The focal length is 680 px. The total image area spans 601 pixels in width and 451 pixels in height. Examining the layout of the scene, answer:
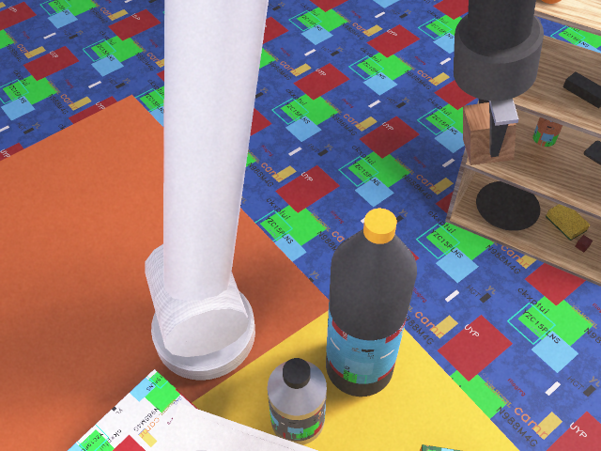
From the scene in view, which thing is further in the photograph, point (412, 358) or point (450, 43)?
point (450, 43)

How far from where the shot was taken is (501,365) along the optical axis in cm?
184.7

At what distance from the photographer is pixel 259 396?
2.823 ft

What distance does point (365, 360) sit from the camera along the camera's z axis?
77.3 cm

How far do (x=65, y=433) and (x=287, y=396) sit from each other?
0.30 metres

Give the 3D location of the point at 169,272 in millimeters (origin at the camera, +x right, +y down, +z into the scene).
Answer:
(-144, 51, 751)

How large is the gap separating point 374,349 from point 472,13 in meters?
0.36

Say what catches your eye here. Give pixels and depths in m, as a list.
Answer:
- cube (481, 136): 0.755 m

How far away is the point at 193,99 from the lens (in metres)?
0.55

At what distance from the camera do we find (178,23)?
0.50m

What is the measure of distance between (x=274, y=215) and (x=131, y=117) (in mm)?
1032

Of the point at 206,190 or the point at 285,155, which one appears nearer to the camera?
the point at 206,190

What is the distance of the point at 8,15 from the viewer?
2.77 m

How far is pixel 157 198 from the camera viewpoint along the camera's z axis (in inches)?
41.38

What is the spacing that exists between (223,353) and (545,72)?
1.27 meters

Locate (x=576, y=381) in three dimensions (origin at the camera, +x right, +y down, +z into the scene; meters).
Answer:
(0.736, 0.415, 1.820)

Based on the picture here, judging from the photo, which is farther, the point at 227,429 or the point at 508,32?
the point at 508,32

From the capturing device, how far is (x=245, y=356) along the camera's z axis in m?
0.88
